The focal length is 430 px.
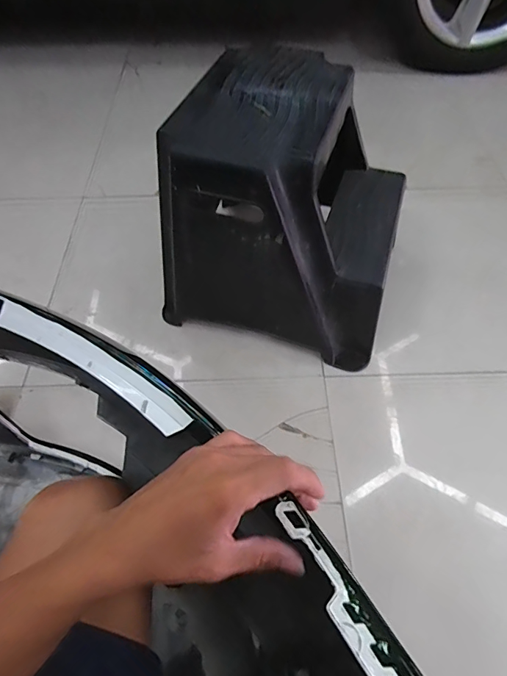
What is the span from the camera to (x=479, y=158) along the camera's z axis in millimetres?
1312

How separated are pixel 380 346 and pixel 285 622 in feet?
1.846

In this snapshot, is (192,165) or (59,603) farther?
(192,165)

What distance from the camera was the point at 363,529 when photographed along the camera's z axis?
71.2 cm

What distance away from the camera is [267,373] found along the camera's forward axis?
84.9 centimetres

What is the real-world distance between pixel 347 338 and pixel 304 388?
0.129m

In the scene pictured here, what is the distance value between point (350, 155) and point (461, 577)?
800 mm

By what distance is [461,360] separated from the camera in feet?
2.968

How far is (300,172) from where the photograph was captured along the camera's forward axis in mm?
629

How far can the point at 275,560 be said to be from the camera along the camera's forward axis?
0.265m

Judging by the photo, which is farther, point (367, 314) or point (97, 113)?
point (97, 113)

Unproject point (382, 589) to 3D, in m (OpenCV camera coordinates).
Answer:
(0.204, 0.399, 0.678)

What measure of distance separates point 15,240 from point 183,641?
3.095ft

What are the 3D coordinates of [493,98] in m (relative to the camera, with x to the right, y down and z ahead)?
(0.899, -0.899, 1.601)

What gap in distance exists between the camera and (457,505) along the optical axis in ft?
2.329

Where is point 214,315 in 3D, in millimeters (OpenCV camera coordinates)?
(-81, -46, 882)

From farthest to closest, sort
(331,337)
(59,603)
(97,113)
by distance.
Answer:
(97,113) > (331,337) > (59,603)

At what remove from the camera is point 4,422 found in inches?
28.19

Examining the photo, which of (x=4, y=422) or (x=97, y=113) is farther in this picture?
(x=97, y=113)

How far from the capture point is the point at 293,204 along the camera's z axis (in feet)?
2.151

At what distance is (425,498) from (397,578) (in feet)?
0.438

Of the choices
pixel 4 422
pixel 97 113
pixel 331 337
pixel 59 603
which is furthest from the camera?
pixel 97 113

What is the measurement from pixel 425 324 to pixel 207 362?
1.607 ft
